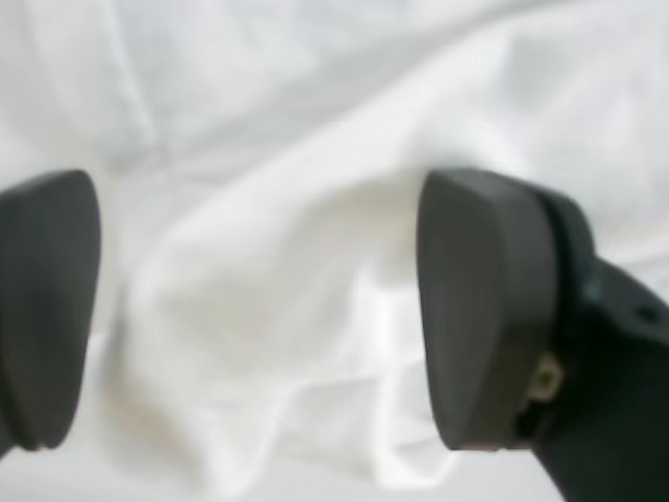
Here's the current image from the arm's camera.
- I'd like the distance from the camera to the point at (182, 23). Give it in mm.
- Approx. 155 millimeters
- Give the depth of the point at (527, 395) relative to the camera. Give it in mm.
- Approx. 85 millimeters
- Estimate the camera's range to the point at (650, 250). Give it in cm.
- Approx. 16.3 centimeters
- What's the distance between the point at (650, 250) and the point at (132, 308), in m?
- Approx. 0.133 meters
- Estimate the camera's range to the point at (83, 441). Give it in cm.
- Approx. 20.1 centimeters
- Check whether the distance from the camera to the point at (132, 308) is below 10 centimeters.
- No
